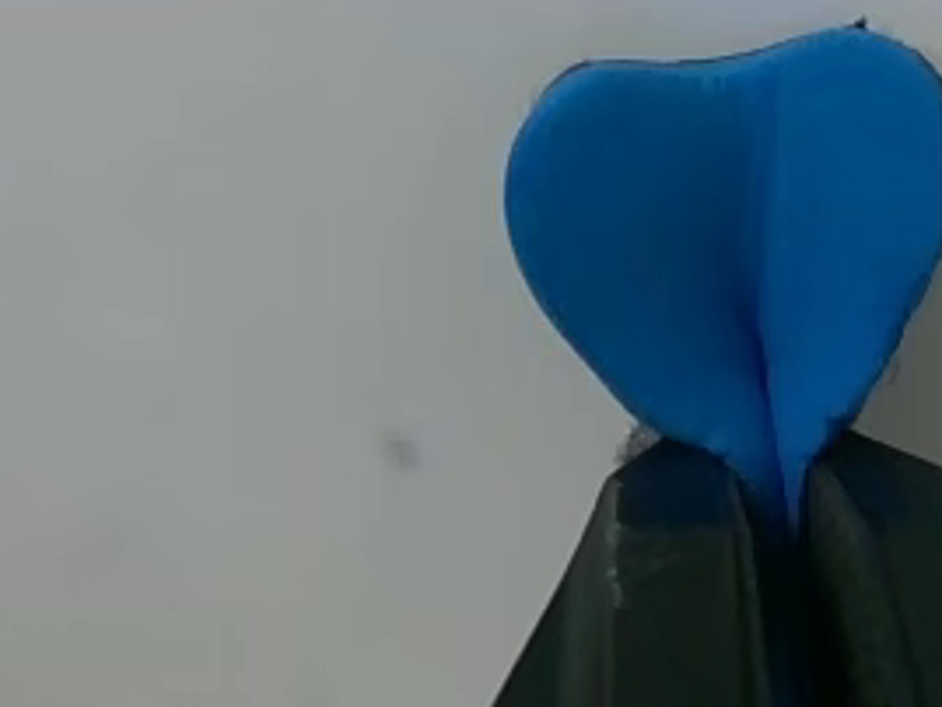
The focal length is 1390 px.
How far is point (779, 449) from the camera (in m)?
0.092
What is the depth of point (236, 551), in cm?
12.7
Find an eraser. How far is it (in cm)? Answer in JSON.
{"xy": [733, 243], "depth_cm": 9.2}
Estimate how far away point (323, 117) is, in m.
0.107
